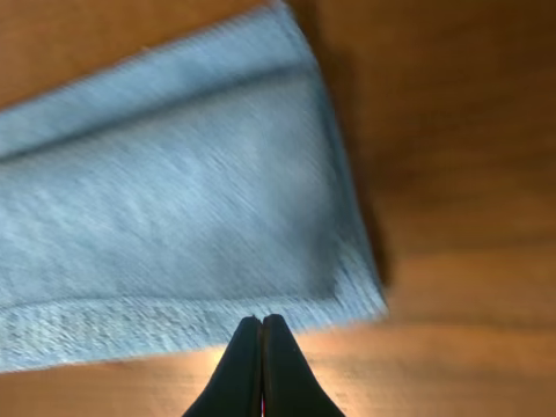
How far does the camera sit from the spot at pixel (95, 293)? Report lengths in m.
0.161 m
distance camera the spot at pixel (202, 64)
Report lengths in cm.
14.5 cm
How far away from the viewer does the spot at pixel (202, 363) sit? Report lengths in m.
0.163 m
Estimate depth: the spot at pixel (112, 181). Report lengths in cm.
14.6 cm
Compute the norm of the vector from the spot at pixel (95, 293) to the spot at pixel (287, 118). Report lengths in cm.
11.2 cm
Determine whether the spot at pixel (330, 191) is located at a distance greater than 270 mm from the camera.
no
